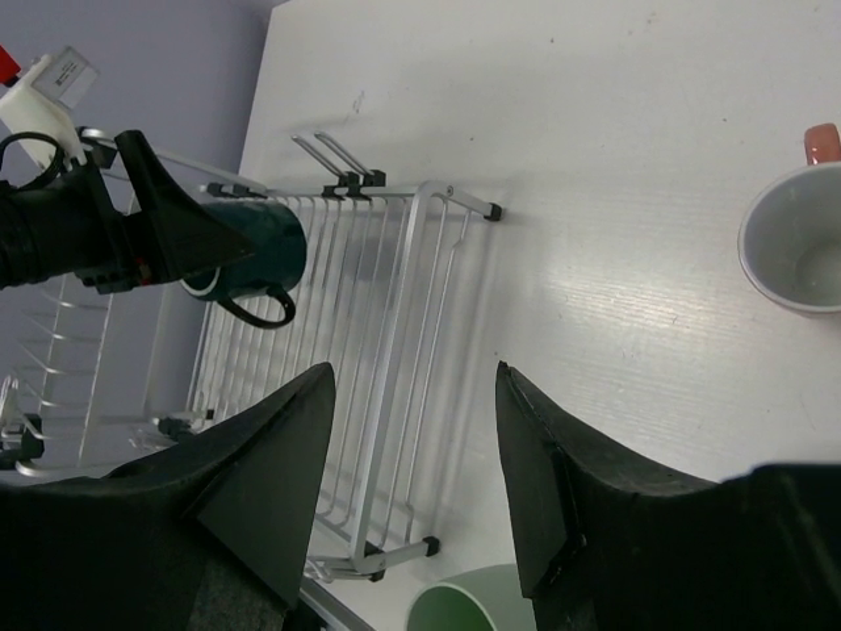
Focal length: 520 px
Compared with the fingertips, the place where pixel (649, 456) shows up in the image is lower.
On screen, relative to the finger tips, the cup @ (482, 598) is lower.
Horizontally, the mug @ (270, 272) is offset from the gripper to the left.
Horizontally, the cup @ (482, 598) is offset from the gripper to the right.
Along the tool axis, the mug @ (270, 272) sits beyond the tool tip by 231 millimeters.
